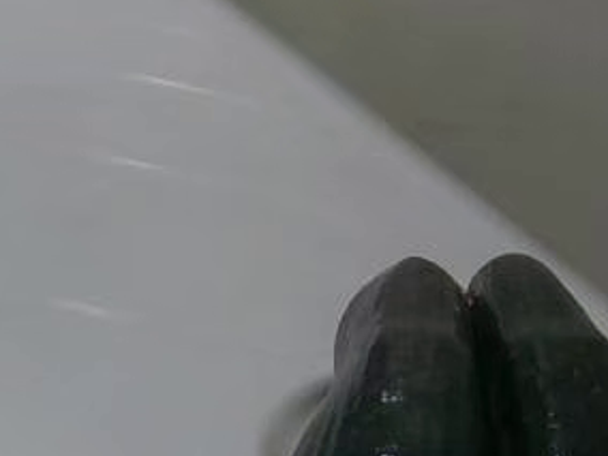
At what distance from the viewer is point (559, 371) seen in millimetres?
69

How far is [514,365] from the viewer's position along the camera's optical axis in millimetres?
72

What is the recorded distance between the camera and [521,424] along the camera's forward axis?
0.220 feet

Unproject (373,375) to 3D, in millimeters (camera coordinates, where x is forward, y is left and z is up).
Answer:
(70, -6, -12)

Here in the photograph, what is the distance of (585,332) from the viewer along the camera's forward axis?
0.074 m

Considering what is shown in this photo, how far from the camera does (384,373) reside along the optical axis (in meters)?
0.070

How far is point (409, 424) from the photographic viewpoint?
64 millimetres

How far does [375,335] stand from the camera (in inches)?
3.00

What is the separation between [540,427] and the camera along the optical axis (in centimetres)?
6.5

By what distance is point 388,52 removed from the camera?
82.8 centimetres
